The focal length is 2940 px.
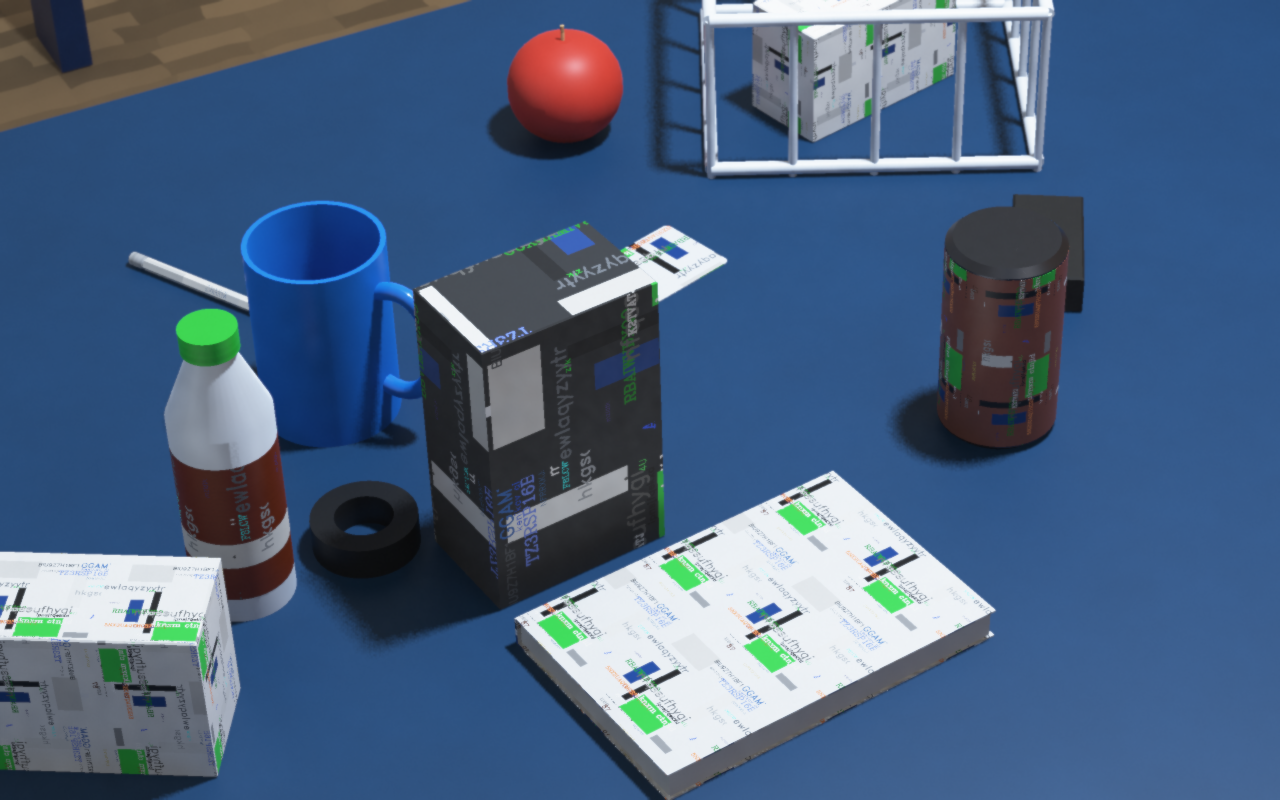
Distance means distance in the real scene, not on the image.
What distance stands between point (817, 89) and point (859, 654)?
1.626 ft

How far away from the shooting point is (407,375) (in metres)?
1.686

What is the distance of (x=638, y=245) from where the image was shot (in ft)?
5.841

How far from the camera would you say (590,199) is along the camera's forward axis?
5.979 feet

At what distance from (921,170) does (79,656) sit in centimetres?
67.7

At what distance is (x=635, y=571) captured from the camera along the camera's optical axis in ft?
4.986

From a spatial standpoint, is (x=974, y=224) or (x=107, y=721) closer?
(x=107, y=721)

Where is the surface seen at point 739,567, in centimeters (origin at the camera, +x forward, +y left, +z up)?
(152.0, -5.1, -8.7)

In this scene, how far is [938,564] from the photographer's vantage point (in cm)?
151.8

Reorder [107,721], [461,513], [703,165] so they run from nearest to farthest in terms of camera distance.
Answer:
[107,721]
[461,513]
[703,165]

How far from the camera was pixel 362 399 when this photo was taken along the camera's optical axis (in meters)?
1.623

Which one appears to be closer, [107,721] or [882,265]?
[107,721]

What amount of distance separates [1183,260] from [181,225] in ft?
2.000

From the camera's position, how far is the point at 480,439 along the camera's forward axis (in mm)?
1463

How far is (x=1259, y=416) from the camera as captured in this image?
1636 mm

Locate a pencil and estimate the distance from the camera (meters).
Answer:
(189,280), 1.754 meters

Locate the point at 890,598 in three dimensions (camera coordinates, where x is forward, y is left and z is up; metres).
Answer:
(1.498, -0.128, -0.101)

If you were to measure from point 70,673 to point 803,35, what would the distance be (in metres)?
0.669
